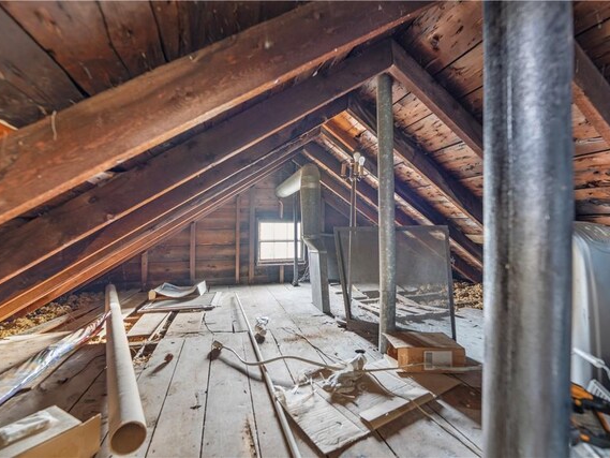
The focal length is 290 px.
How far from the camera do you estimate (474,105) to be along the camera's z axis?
2041 mm

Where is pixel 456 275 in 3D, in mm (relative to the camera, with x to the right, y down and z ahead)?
(2574, 783, 4754)

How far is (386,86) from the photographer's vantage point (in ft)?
6.66

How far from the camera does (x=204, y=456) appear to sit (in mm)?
1199

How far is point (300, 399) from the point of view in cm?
154

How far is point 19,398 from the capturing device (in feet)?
5.47

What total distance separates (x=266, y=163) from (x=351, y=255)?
1746 mm

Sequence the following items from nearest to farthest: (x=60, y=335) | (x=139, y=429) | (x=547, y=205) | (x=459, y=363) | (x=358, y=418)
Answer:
(x=547, y=205)
(x=139, y=429)
(x=358, y=418)
(x=459, y=363)
(x=60, y=335)

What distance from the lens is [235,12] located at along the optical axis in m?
0.78

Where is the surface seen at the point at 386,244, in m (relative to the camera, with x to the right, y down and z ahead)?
(0.58, 0.11, 2.01)

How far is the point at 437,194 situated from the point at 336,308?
182cm

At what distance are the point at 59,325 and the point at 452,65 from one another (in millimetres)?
4283

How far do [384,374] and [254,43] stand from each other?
1.83 m

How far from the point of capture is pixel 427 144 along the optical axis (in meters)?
2.69

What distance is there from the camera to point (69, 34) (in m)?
0.59

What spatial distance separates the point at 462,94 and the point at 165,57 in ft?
6.60

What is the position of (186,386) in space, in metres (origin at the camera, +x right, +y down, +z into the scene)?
(-0.71, 0.94, 1.76)

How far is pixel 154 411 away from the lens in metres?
1.51

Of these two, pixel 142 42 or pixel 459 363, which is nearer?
pixel 142 42

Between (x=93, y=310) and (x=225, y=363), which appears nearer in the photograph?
(x=225, y=363)

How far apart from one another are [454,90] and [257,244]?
4181mm

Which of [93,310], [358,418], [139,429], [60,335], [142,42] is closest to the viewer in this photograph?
[142,42]

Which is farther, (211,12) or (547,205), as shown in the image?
(211,12)
